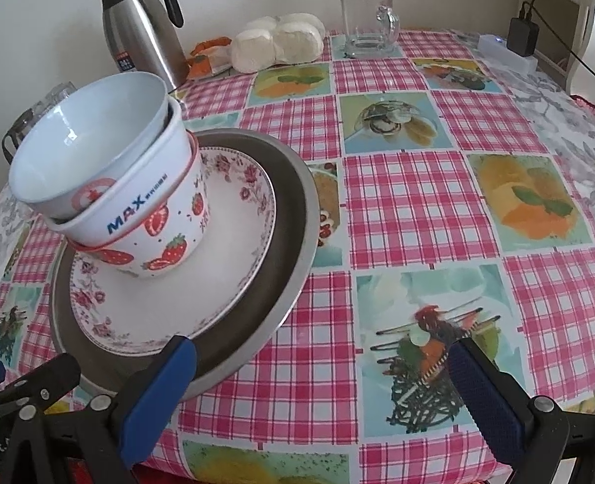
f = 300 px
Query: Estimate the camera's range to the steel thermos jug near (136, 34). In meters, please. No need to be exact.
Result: about 0.38 m
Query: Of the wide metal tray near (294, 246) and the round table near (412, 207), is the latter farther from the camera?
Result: yes
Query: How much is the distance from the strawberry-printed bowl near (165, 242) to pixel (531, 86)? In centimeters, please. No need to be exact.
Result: about 54 cm
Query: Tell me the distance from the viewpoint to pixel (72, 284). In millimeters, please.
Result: about 192 mm
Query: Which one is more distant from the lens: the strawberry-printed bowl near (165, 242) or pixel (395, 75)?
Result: pixel (395, 75)
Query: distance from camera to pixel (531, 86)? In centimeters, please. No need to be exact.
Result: about 33 cm
